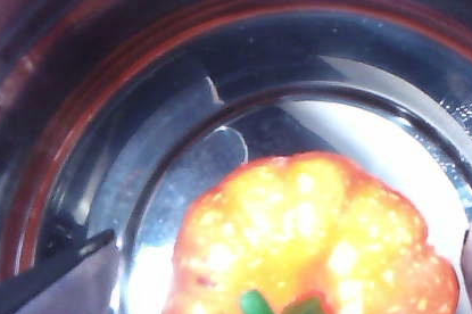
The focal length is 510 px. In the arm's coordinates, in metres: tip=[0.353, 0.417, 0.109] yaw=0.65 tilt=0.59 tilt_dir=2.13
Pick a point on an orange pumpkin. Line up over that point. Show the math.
Orange pumpkin: at (317, 271)
Where the gripper would land: (291, 243)
Error right in the picture: about 0.005 m
Error up in the picture: about -0.007 m
Picture right, in the arm's axes = (cos(yaw), sin(yaw)) = (cos(0.65), sin(0.65)) = (0.796, 0.605)
Picture up, in the arm's axes = (-sin(yaw), cos(yaw)) = (-0.605, 0.796)
Move = error right * picture right + error up * picture up = 0.005 * (0.796, 0.605) + (-0.007) * (-0.605, 0.796) = (0.008, -0.003) m
Target = tip + move = (0.353, 0.417) + (0.008, -0.003) = (0.361, 0.414) m
Length of the move = sqrt(0.008^2 + (-0.003)^2) = 0.009 m
Lined up before the move (within 0.02 m)? 0.009 < 0.02, so yes
